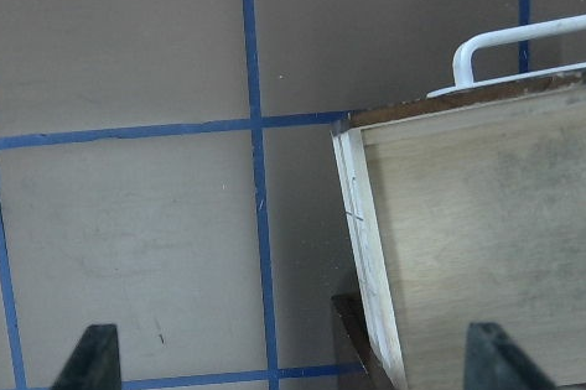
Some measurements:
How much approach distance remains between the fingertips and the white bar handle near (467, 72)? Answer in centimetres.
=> 23 centimetres
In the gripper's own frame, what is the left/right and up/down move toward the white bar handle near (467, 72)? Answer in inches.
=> right by 5 inches / up by 3 inches
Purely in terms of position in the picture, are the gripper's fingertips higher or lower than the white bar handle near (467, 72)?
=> lower
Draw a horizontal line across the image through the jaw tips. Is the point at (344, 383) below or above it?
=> below
